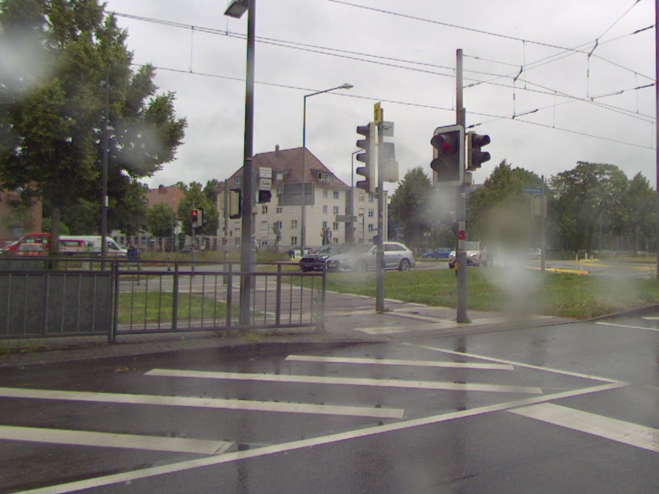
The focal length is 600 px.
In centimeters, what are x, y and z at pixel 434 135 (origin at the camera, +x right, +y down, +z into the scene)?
(177, -178, 982)

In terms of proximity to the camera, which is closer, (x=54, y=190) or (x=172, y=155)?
(x=54, y=190)

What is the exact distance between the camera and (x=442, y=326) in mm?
9337

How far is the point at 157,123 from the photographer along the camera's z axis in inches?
1172

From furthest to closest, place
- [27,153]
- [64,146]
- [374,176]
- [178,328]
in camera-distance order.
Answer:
[64,146]
[27,153]
[374,176]
[178,328]

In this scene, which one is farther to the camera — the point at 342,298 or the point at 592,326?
the point at 342,298

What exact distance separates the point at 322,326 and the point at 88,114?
2398cm

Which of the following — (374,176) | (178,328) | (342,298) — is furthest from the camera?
(342,298)

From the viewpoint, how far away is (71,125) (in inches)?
1081

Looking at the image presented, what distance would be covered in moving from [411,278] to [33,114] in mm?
17451

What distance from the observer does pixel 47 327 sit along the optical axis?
22.9ft

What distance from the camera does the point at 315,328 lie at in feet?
27.9

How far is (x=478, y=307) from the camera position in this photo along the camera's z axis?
37.6 ft

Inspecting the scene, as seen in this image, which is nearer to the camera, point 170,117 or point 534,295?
point 534,295

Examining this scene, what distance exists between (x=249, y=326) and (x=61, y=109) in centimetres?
2377

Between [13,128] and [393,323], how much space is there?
76.9ft

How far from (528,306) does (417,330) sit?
347 cm

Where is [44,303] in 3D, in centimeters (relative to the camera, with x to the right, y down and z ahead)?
(-318, 61, 694)

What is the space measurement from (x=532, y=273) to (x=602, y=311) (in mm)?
12178

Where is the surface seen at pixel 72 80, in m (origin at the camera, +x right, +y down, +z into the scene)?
(-11.10, -6.95, 26.46)

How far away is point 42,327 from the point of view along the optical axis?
697cm

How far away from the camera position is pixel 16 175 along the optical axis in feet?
93.0

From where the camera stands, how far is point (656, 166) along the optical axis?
53.1 feet
